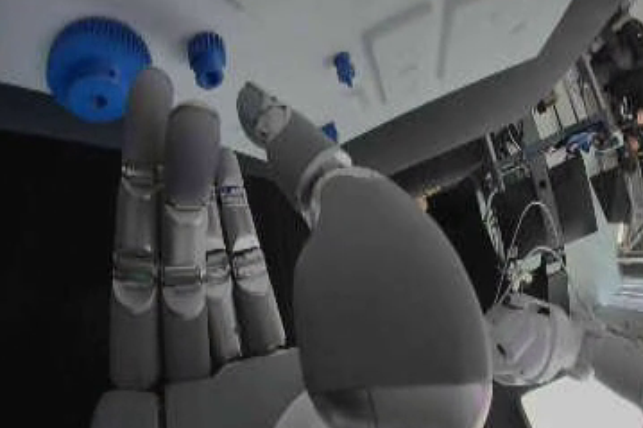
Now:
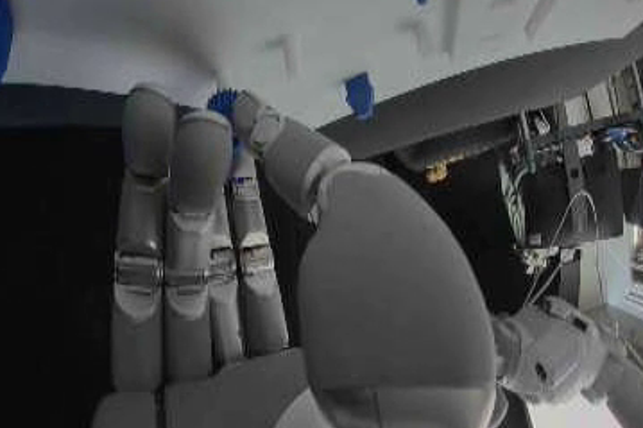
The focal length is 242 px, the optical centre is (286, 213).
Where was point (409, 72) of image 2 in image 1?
[362, 120]
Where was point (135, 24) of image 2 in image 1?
[206, 97]
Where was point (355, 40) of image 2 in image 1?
[322, 104]
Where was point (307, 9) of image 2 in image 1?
[294, 92]
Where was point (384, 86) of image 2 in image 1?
[348, 129]
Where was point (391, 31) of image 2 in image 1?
[344, 97]
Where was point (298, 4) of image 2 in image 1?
[290, 90]
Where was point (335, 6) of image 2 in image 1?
[309, 89]
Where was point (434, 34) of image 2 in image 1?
[372, 95]
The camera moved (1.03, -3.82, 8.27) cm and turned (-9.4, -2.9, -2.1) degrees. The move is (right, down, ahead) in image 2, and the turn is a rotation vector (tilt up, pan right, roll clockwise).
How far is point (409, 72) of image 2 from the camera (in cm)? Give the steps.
Match in image 1: (362, 120)
Lens distortion: too large to triangulate
Estimated depth ~ 16.5 cm
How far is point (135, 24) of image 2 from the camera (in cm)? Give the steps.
Match in image 1: (206, 97)
Lens distortion: too large to triangulate
Estimated depth ~ 7.2 cm
